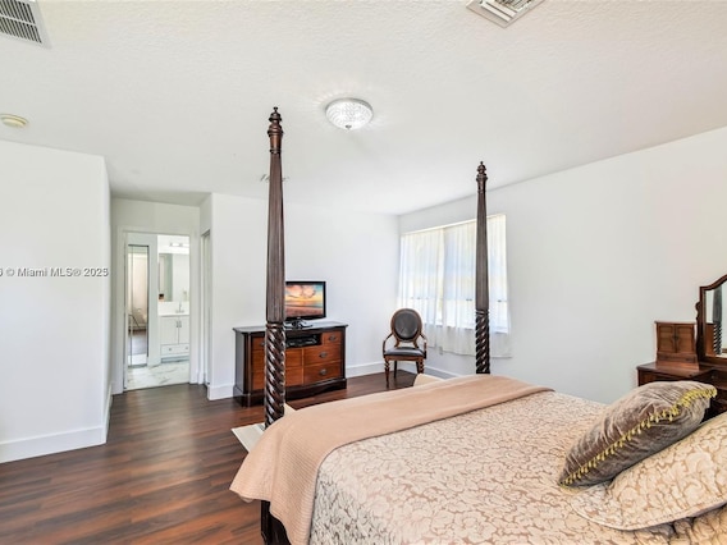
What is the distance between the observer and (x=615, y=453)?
112 centimetres

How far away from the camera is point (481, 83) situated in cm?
205

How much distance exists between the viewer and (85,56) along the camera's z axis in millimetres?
1721

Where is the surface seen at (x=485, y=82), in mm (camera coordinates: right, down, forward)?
(682, -1067, 2037)

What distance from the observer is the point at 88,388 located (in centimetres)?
300

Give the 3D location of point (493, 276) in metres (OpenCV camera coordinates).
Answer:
(1.56, 0.05, 4.40)

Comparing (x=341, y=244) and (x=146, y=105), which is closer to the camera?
(x=146, y=105)

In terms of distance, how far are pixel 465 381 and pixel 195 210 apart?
438cm

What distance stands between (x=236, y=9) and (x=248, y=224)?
3273mm

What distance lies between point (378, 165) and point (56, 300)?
9.85ft

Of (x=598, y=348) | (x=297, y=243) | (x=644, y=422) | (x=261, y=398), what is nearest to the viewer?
(x=644, y=422)

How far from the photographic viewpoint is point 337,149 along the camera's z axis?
2.99 m

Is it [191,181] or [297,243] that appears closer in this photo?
[191,181]

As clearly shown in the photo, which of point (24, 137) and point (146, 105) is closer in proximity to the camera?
point (146, 105)

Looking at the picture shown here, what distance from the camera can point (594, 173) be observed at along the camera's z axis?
344cm

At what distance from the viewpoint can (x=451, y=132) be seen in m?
2.68

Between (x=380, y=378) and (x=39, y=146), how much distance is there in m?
4.59

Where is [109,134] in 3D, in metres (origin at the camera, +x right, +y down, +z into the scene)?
(-1.90, -1.03, 2.62)

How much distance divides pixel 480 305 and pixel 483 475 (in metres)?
1.62

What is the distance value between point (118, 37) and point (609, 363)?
13.8 ft

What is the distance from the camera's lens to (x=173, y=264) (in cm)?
710

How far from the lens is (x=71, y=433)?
292 centimetres

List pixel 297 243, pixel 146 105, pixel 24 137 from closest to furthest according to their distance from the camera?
pixel 146 105
pixel 24 137
pixel 297 243
